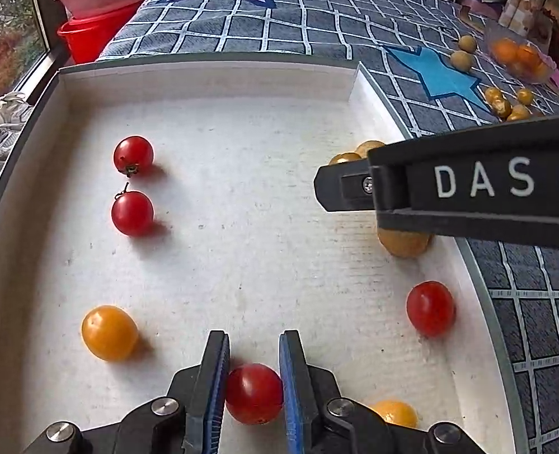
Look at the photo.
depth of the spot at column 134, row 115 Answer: ~7.9 in
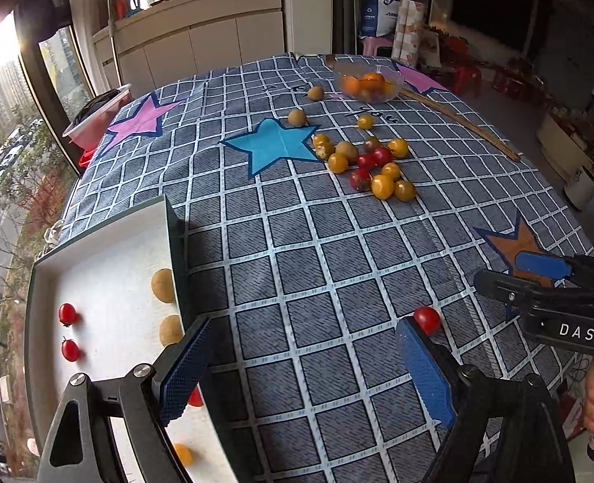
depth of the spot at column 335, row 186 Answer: ~10.0 in
